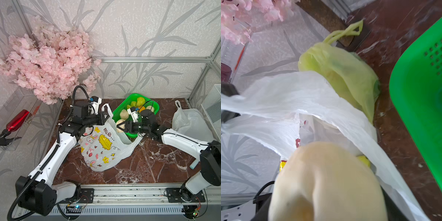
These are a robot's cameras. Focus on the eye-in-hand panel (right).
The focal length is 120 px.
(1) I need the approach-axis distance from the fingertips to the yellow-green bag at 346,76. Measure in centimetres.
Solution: 21.2 centimetres
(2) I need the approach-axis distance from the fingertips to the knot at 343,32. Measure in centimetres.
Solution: 29.1 centimetres
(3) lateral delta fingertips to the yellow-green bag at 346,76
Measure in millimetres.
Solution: right by 38 millimetres
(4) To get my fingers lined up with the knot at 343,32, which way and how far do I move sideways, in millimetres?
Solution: right by 36 millimetres
